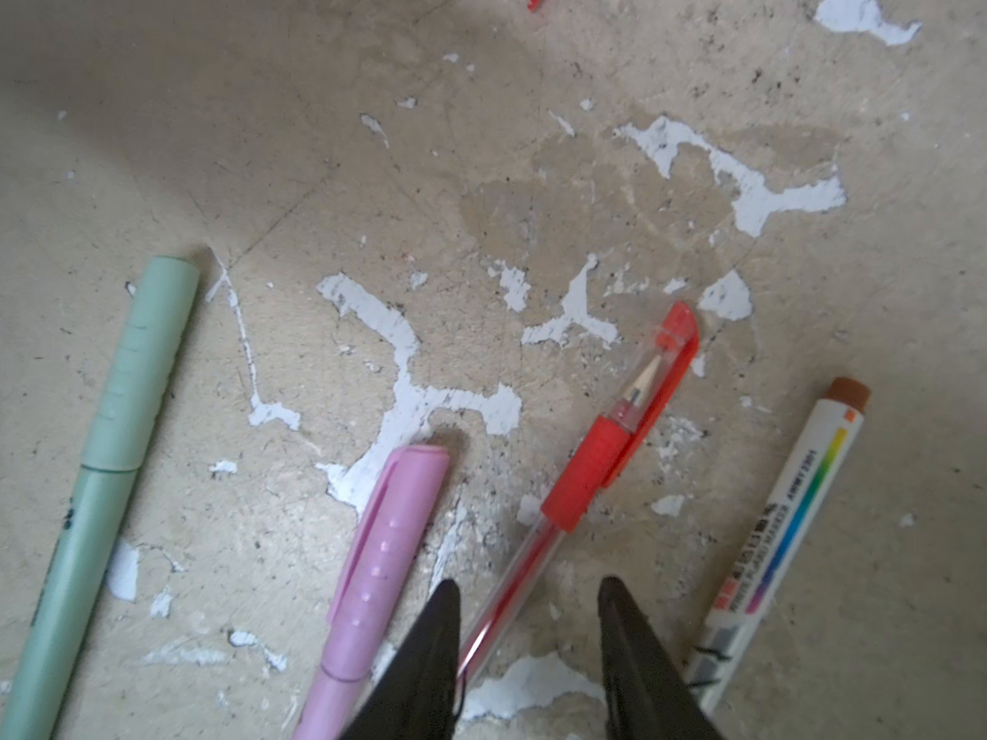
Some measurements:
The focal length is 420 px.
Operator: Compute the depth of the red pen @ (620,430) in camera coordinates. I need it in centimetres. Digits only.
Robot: 11.1
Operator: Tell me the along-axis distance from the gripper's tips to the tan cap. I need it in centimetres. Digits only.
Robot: 3.4
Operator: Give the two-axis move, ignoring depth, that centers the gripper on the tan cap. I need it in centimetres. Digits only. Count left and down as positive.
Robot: (-8.5, -3.4)
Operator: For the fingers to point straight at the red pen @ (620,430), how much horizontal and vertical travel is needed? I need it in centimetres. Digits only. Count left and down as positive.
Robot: (-2.5, -2.4)
